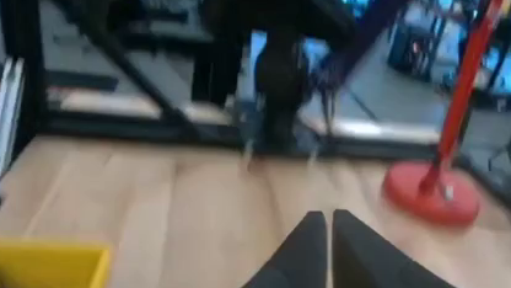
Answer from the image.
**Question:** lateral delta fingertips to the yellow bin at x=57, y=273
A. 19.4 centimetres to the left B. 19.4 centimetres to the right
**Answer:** A

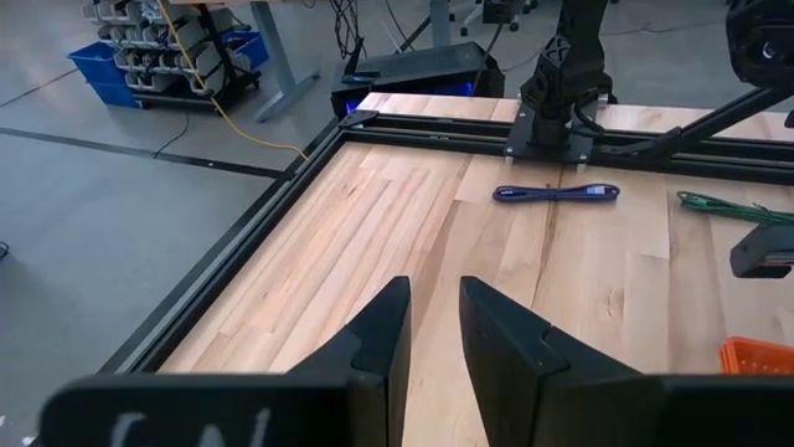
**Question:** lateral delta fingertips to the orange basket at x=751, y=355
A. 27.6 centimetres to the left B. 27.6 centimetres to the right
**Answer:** B

